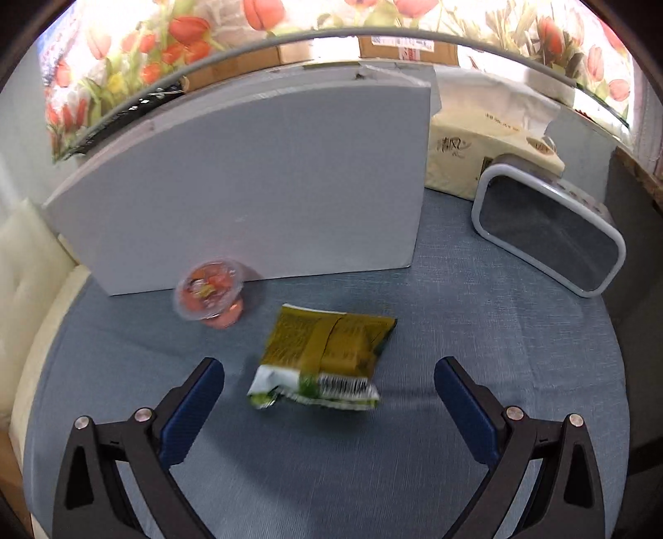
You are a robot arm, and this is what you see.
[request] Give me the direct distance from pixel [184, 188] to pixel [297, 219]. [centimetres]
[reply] ~6.8 centimetres
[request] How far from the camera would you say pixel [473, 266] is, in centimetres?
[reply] Its depth is about 16.7 centimetres.
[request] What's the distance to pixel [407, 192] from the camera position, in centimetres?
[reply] Its depth is about 12.7 centimetres.
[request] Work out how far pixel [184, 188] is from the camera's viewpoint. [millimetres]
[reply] Around 117 millimetres.
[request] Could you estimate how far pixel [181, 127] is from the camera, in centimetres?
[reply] Pixel [181, 127] sits about 9.0 centimetres away.
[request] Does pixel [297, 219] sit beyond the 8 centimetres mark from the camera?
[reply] yes
